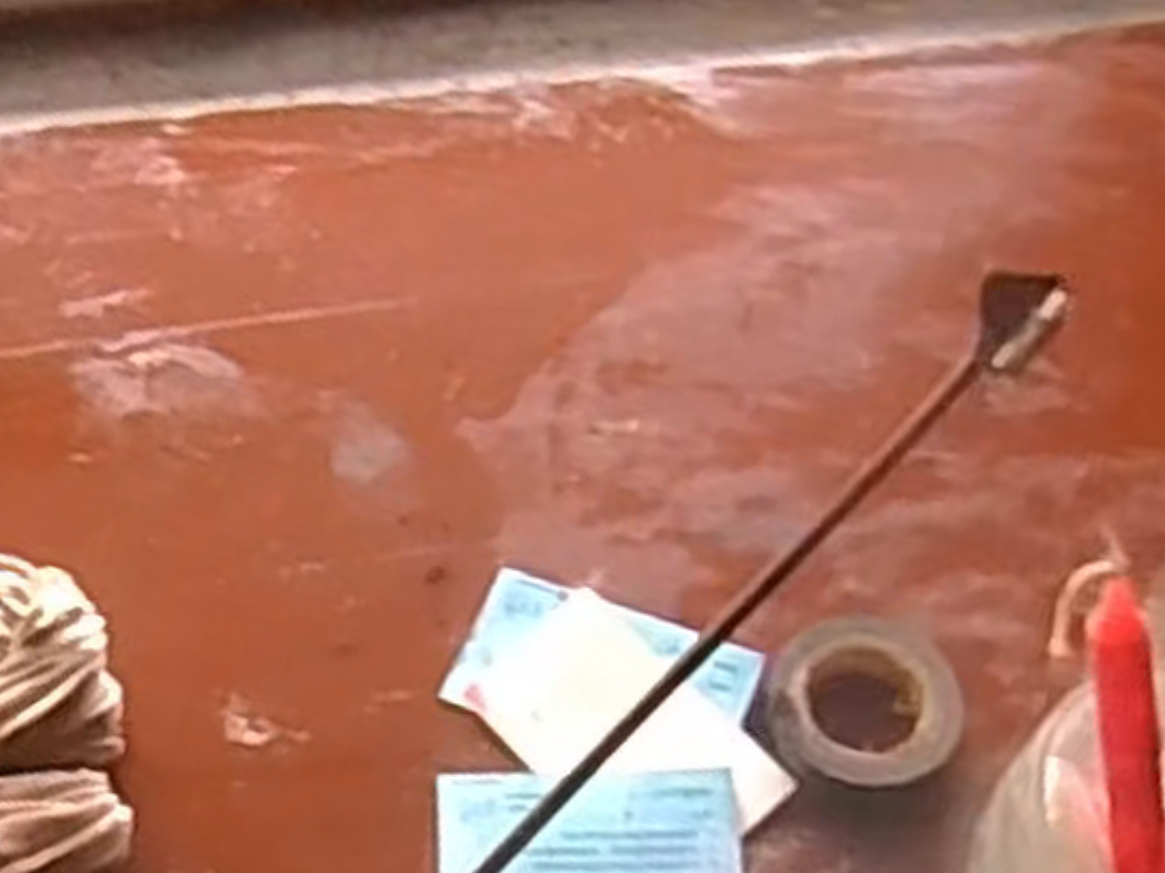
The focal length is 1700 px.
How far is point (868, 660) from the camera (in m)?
0.504
